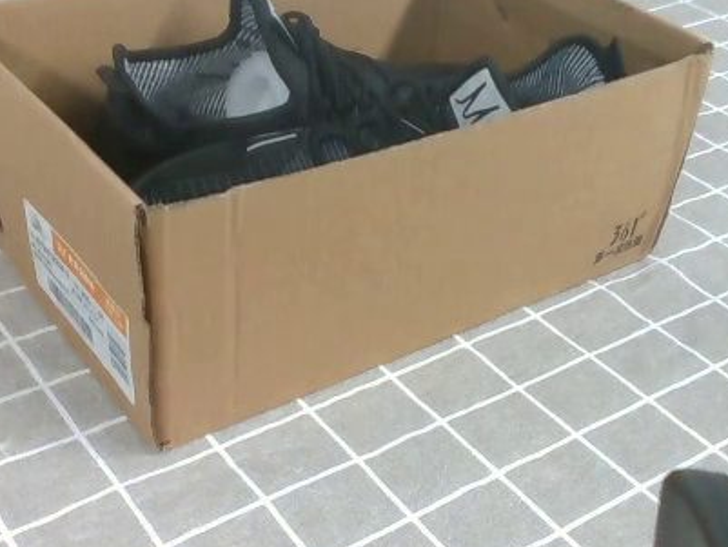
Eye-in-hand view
Question: Need depth of the spot at pixel (482, 500) from the camera. Give it in meters. A rough figure will do.
Answer: 0.47

Question: How far do you reckon the spot at pixel (206, 80) is from the spot at pixel (353, 429)? Give it in meters. A rough figure will do.
Answer: 0.22

Question: Depth comparison between the spot at pixel (353, 429) and the spot at pixel (206, 80): which is farther?
Answer: spot at pixel (206, 80)

Question: Report the depth value at the spot at pixel (423, 320). Give it in meters. A rough figure will do.
Answer: 0.54

Question: What depth would a depth sensor at the camera report for the spot at pixel (520, 518)? Give it in meters. A rough figure will do.
Answer: 0.46

Question: Is the gap between the camera and the spot at pixel (716, 217) smaller than 0.43 m?
Answer: No.

Question: Looking at this photo, what's the depth of the spot at pixel (80, 37)? Give it in meters. A rough figure will do.
Answer: 0.59

